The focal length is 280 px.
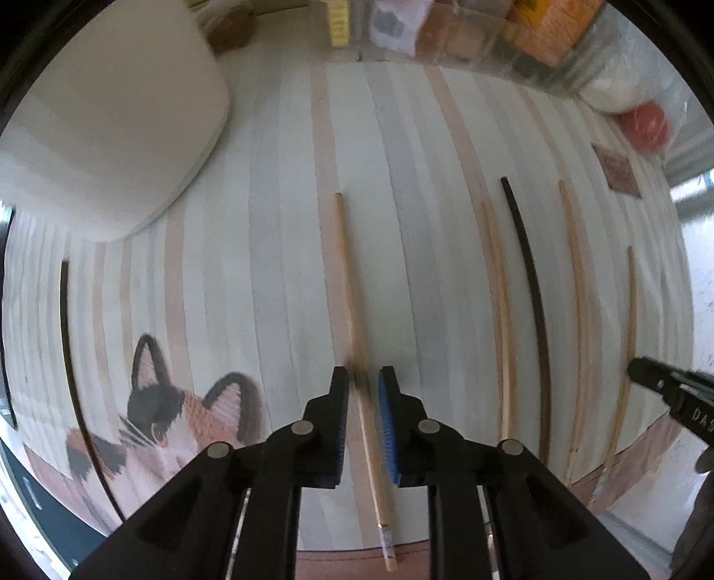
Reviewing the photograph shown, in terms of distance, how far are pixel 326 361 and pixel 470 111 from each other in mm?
207

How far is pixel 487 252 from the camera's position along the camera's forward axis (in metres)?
0.152

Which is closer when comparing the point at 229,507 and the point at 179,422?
the point at 229,507

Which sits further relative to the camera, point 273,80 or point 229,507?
point 273,80

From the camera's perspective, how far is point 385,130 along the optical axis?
0.510ft

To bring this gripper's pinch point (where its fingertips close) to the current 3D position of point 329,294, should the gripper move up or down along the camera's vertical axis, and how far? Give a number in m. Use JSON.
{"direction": "up", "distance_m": 0.039}

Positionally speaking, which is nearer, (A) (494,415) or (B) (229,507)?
(B) (229,507)

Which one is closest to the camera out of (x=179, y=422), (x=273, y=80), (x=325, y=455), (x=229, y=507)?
(x=229, y=507)

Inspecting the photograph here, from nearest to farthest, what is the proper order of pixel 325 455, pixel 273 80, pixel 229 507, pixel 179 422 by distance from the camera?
pixel 229 507 < pixel 325 455 < pixel 179 422 < pixel 273 80

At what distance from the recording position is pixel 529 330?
0.147 meters

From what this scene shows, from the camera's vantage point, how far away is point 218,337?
14.0cm

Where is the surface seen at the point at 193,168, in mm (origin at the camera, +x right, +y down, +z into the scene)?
(-100, -80, 128)

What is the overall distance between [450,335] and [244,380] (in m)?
0.118

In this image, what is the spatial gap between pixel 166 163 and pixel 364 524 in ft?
0.797

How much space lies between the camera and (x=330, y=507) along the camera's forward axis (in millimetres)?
135

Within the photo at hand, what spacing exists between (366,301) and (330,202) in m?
0.060

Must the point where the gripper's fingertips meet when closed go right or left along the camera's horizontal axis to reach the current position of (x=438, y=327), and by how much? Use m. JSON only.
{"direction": "right", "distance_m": 0.044}

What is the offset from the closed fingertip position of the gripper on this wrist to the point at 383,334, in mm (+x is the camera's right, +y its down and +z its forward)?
(13, -17, 15)

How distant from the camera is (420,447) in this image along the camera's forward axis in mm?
75

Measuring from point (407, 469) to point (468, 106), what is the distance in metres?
0.233

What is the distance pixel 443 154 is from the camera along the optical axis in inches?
6.16

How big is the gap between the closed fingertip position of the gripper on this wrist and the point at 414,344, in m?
0.035

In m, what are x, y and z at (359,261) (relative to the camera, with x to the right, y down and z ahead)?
(0.000, -0.022, 0.148)

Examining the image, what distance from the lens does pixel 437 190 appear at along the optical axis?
15.4 centimetres

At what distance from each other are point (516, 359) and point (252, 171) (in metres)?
0.201

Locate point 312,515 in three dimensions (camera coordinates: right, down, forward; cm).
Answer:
(-3.0, 13.6, 13.4)

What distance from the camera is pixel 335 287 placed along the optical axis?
0.479 ft
